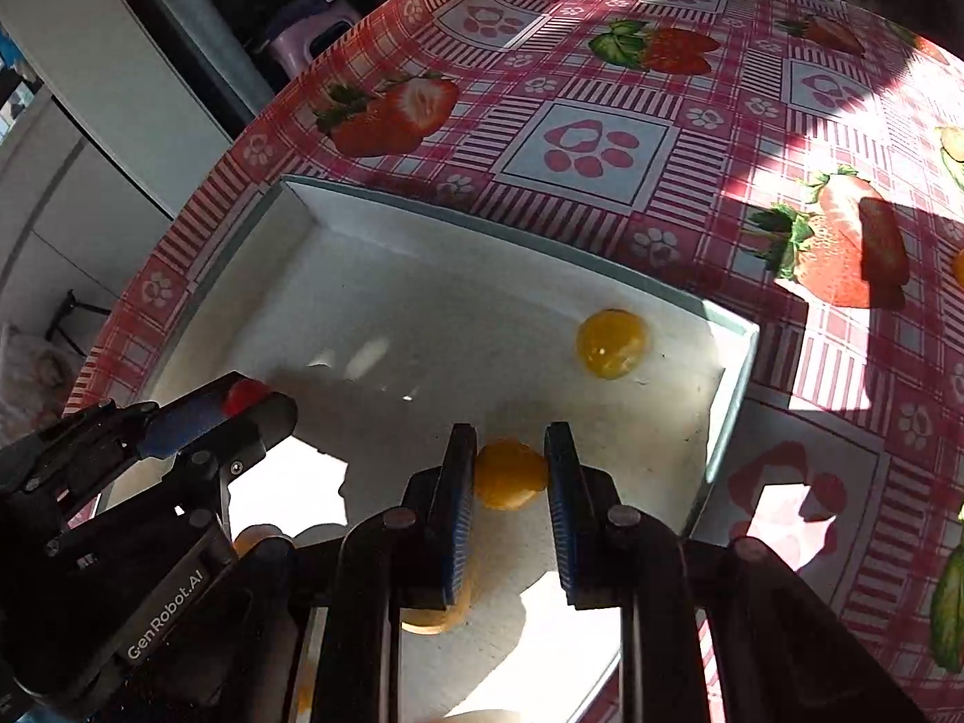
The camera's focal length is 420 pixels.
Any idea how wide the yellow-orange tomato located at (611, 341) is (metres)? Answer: Just about 0.022 m.
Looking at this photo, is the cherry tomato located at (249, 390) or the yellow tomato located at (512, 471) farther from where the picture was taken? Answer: Farther: the cherry tomato
